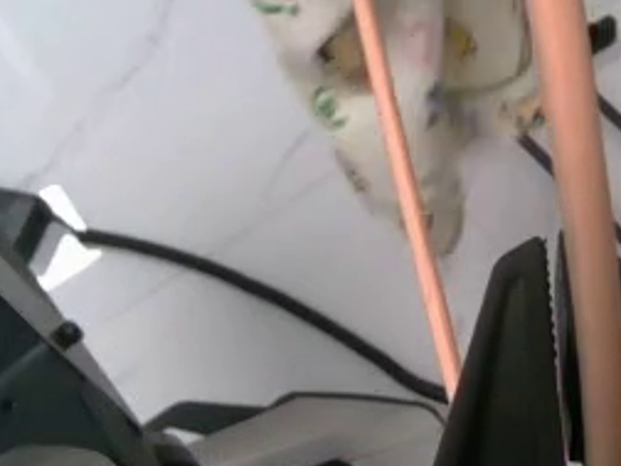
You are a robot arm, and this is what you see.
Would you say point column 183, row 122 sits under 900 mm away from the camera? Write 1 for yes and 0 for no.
0
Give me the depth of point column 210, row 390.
112.6 cm
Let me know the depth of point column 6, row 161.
135.9 cm
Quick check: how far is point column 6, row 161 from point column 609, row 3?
102.5 cm
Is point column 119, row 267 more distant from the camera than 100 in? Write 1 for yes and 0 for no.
0
